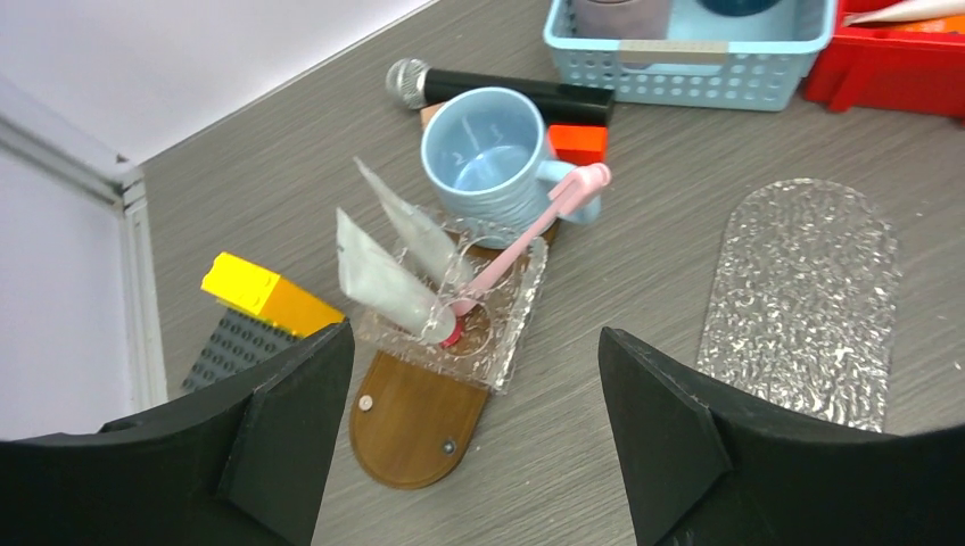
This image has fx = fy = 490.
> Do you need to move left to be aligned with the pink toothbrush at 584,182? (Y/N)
N
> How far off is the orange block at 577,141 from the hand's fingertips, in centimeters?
Around 32.5 cm
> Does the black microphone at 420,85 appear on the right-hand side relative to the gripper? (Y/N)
N
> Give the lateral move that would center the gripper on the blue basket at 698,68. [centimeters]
17.8 cm to the right
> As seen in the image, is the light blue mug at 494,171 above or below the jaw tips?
Above
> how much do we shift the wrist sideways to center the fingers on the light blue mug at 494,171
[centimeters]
1.5 cm to the right
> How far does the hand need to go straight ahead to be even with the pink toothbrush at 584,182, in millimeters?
Around 106 mm
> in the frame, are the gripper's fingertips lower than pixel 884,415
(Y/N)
N
